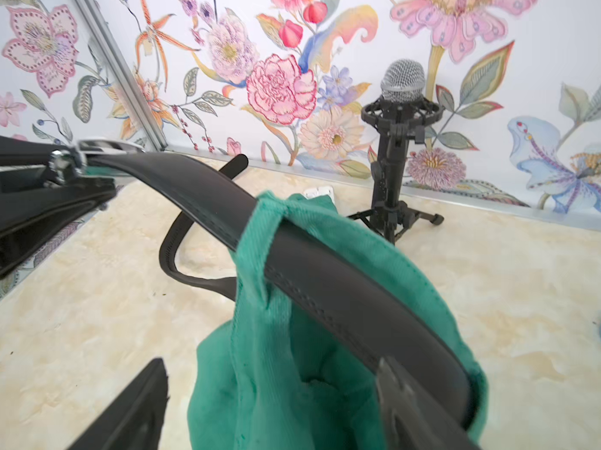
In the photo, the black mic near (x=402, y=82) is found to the right of the gripper.
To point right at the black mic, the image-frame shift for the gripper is up.
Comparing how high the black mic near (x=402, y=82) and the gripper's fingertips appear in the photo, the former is higher.
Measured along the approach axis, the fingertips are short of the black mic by 0.31 meters.
